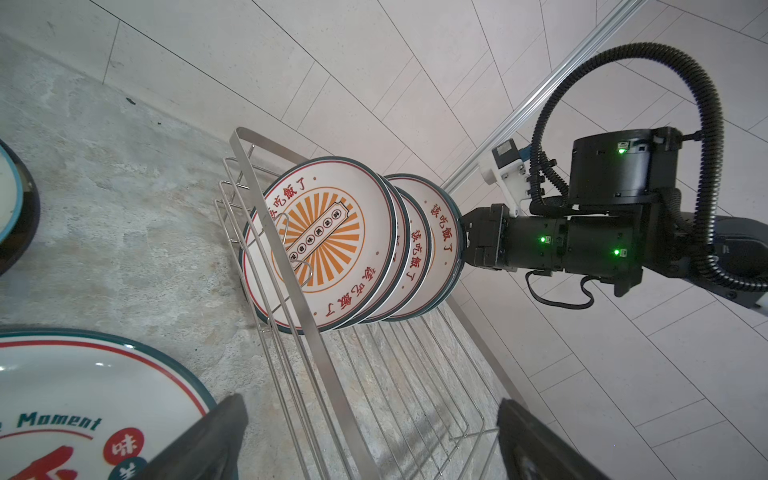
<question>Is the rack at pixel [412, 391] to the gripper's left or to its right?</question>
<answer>Right, no doubt.</answer>
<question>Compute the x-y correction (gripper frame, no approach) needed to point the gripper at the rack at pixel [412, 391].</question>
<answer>Move the gripper 2.5in to the right and 10.0in down.</answer>
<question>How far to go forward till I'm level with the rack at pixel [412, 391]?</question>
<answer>8.1in along the approach axis.</answer>
